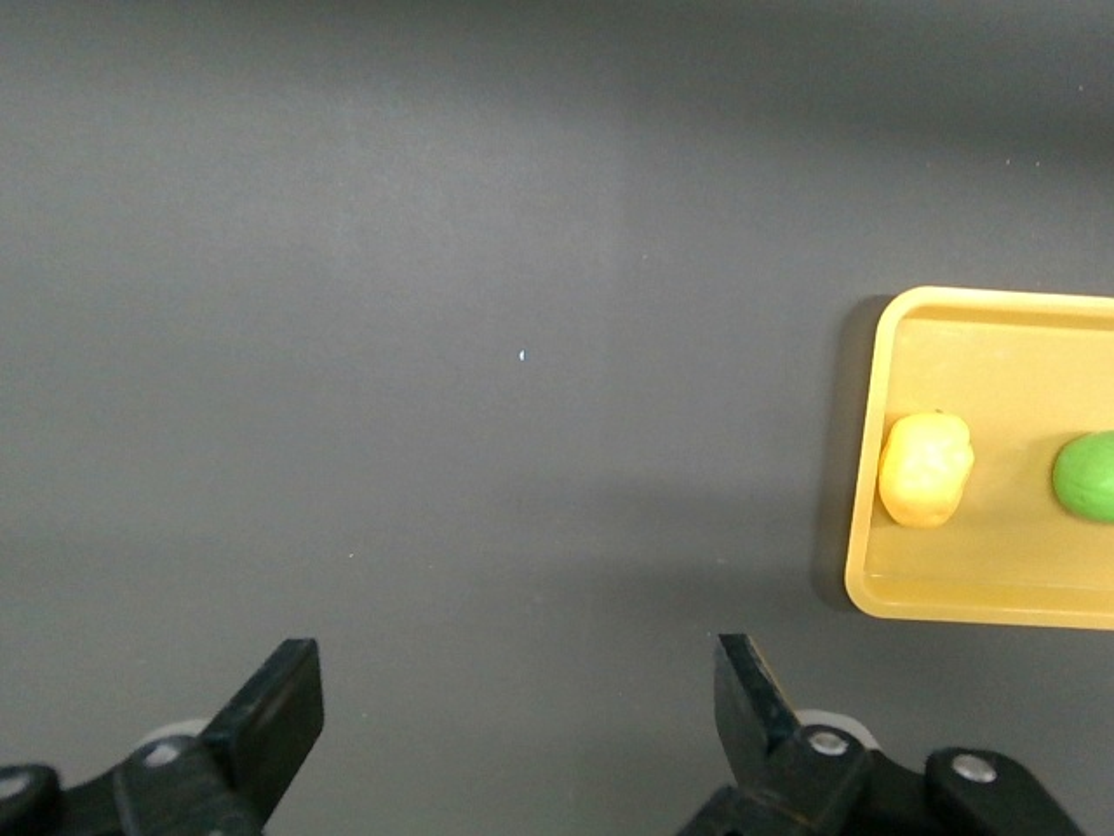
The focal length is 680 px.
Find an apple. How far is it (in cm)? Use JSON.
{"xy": [1087, 478], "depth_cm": 51.0}
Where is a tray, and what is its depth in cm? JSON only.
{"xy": [975, 601], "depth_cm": 54.4}
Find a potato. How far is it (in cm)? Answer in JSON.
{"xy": [926, 471], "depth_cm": 48.6}
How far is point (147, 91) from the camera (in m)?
0.505
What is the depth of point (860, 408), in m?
0.540
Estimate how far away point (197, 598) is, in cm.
55.9
